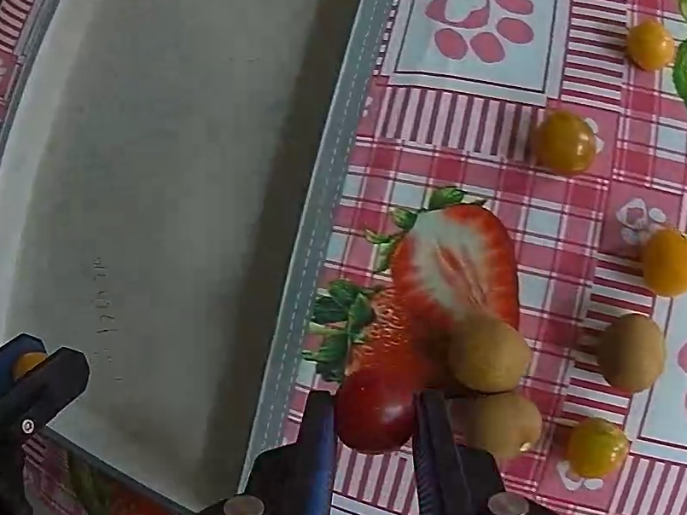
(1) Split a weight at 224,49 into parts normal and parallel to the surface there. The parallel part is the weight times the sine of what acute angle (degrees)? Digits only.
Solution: 1
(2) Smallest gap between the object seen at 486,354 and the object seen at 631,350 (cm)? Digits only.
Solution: 2.3
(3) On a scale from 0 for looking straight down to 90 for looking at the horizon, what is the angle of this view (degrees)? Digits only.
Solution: 22
